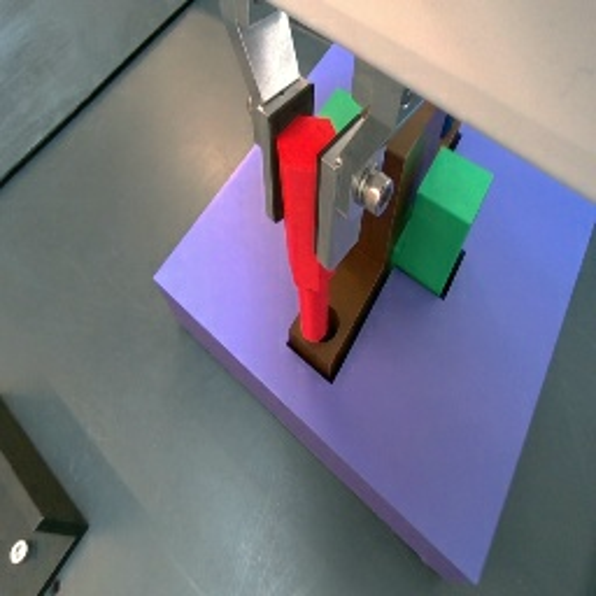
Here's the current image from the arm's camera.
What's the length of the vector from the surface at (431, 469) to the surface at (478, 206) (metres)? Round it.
distance from the surface at (431, 469) to the surface at (478, 206) is roughly 0.11 metres
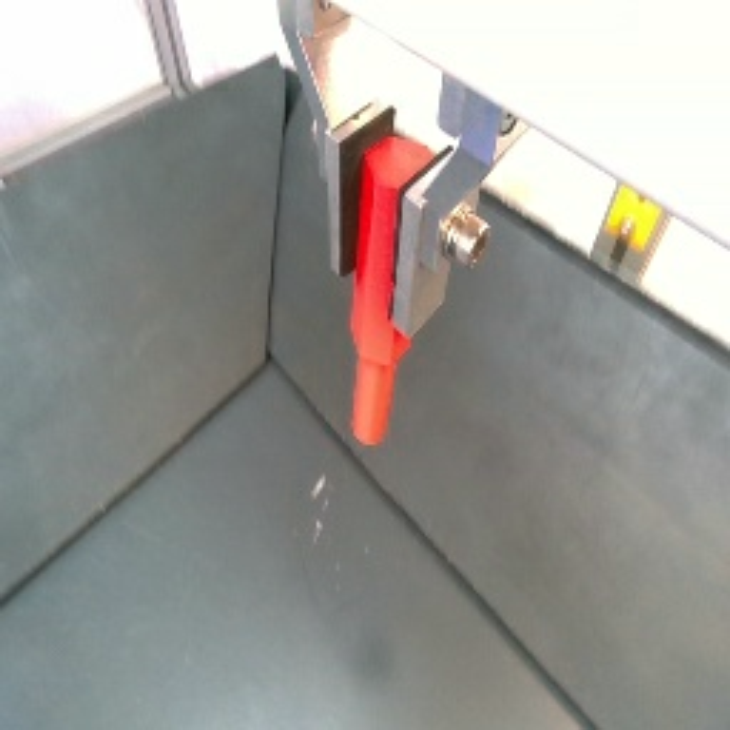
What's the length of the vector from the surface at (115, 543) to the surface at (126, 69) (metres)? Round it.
distance from the surface at (115, 543) to the surface at (126, 69) is roughly 0.67 metres
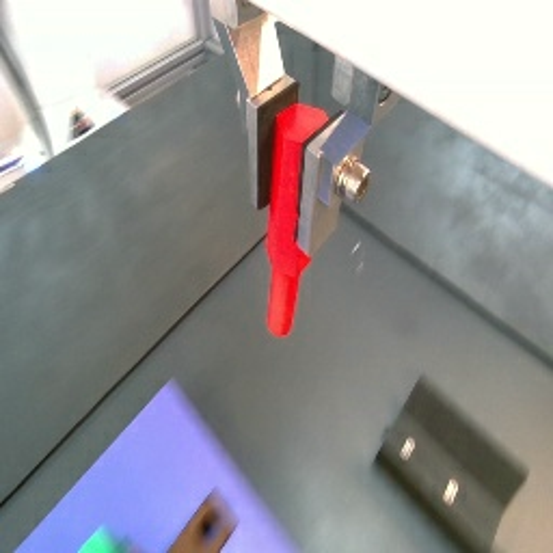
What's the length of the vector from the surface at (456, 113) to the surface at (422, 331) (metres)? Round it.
distance from the surface at (456, 113) to the surface at (422, 331) is roughly 0.43 metres
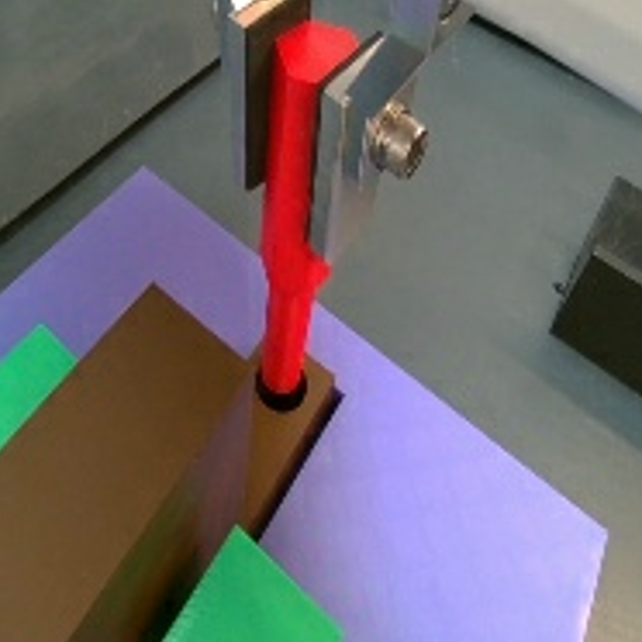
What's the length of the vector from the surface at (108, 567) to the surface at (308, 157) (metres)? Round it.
distance from the surface at (108, 567) to the surface at (308, 157) is roughly 0.08 metres
